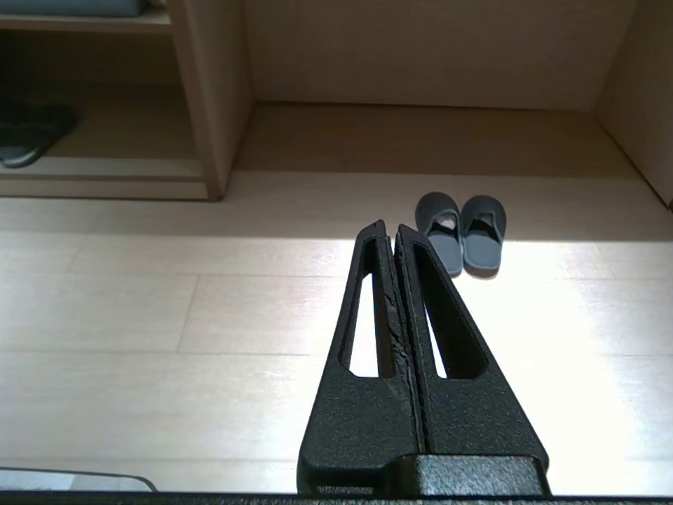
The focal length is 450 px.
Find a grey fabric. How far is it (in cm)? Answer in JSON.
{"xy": [484, 219], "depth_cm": 107.6}
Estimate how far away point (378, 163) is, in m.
1.294
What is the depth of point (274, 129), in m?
1.401
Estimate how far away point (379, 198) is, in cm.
118.1
